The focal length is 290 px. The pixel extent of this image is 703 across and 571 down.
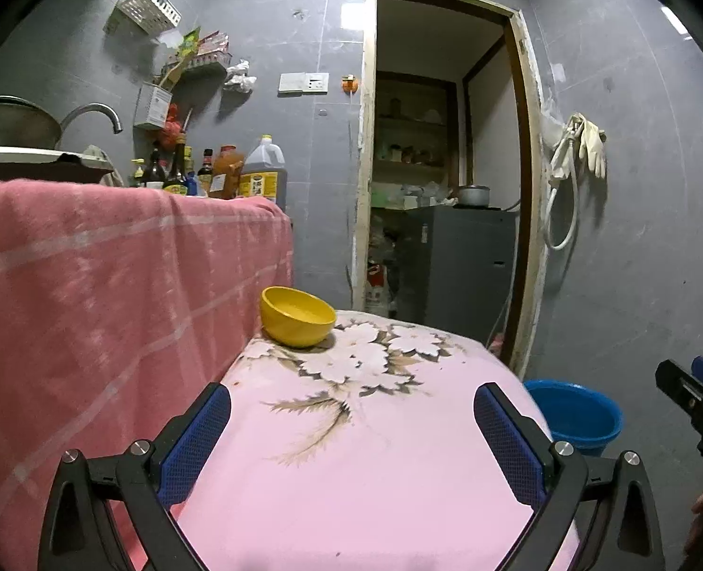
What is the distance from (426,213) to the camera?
4.497 ft

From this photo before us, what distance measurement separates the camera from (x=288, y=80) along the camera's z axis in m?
0.818

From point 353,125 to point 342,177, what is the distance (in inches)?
7.66

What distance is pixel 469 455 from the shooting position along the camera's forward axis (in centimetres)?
25.4

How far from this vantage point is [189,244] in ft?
0.873

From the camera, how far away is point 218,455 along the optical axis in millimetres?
226

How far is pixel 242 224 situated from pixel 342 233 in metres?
0.531

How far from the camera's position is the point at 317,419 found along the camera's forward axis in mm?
302

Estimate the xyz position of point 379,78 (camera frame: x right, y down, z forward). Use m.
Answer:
(0.234, -1.713, 1.940)

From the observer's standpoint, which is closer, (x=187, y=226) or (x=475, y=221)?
(x=187, y=226)

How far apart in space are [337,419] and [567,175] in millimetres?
1083

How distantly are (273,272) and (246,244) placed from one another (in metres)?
0.171

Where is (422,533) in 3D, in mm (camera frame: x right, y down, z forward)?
(57, 193, 160)

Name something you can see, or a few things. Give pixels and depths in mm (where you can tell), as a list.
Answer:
- faucet (110, 113)
- yellow bowl (298, 317)
- oil jug (263, 171): 744 mm
- pink checked cloth (102, 277): 142 mm

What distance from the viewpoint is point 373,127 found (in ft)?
2.973

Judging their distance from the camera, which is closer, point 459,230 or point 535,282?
point 535,282

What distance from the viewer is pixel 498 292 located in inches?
54.43
